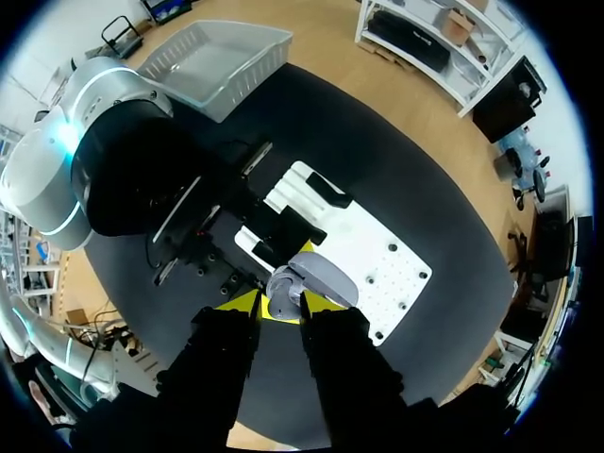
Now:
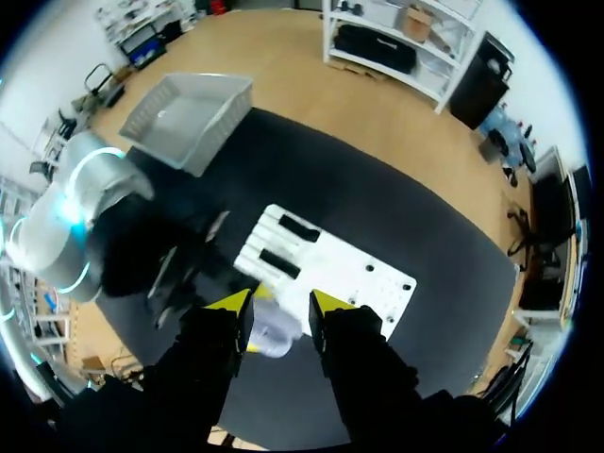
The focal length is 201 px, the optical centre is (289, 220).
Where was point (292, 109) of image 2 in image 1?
hidden
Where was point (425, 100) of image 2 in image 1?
[449, 101]
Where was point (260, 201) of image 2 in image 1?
[288, 155]
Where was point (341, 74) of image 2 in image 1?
[370, 56]
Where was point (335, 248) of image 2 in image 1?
[362, 220]
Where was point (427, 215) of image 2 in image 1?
[450, 207]
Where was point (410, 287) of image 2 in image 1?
[425, 276]
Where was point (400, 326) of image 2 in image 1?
[410, 314]
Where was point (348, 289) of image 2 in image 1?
[368, 265]
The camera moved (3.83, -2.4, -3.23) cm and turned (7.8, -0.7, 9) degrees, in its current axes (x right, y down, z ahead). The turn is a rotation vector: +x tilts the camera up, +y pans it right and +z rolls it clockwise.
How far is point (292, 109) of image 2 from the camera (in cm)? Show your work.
Same point in image 1: hidden, so can't triangulate
Depth by eye ≈ 132.6 cm
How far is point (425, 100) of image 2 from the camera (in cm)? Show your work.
Same point in image 1: (449, 101)
Lens distortion: too large to triangulate
Depth by eye ≈ 127.2 cm
